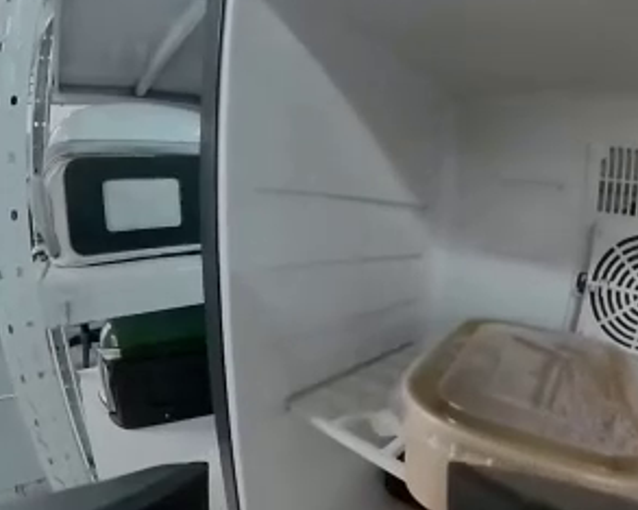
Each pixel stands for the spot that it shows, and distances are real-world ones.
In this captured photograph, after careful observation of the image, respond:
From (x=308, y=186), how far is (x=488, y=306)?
18.4 centimetres

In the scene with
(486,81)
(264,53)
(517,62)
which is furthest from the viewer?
(486,81)

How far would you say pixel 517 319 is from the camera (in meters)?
0.239

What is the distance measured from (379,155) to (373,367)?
155 millimetres

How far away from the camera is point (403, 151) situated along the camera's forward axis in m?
0.236

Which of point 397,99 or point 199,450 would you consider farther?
point 199,450

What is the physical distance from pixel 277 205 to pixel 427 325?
19.5 cm

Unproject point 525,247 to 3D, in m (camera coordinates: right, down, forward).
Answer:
(0.162, -0.010, 0.235)

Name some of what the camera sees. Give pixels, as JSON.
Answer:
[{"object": "wire shelf", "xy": [360, 408]}, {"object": "container", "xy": [532, 408]}]

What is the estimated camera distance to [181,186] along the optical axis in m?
0.525

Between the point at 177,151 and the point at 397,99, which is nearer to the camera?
the point at 397,99

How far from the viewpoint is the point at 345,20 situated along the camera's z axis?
0.167 meters

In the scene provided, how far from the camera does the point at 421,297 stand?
286 millimetres

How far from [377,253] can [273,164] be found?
10.3 centimetres

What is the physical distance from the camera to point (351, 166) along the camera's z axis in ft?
0.670

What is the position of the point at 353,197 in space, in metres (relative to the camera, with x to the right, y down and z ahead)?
(0.022, -0.037, 0.209)

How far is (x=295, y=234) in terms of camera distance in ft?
0.598

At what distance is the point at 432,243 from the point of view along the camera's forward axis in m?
0.282
